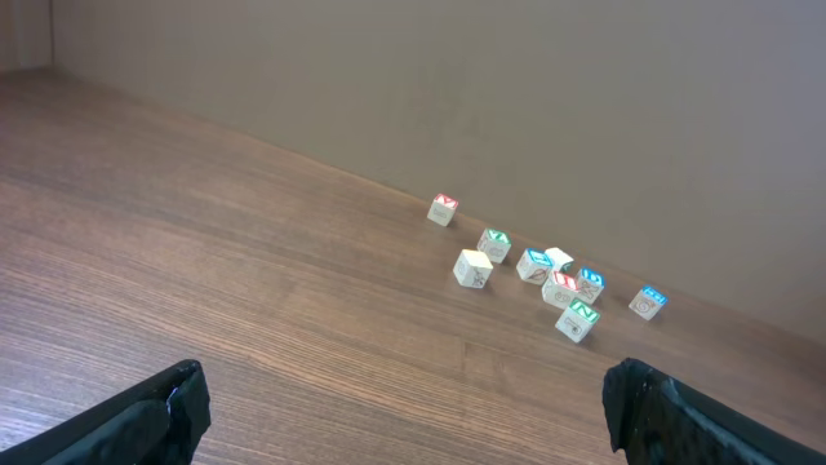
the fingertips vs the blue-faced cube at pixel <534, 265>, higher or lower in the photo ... lower
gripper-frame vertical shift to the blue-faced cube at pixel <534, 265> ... down: 189 mm
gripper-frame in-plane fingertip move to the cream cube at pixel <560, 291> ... right: 170 mm / down: 202 mm
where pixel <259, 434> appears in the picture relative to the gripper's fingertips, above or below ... below
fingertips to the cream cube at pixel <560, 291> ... 429 mm
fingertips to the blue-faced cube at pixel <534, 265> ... 444 mm
